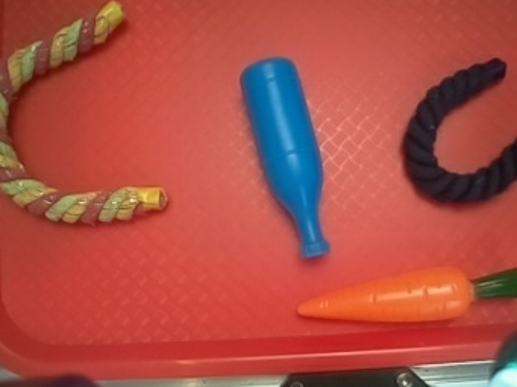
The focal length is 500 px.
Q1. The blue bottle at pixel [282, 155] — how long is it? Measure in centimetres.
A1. 11.4

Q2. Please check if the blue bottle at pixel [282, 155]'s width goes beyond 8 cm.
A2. nope

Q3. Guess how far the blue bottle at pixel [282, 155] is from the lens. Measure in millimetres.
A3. 279

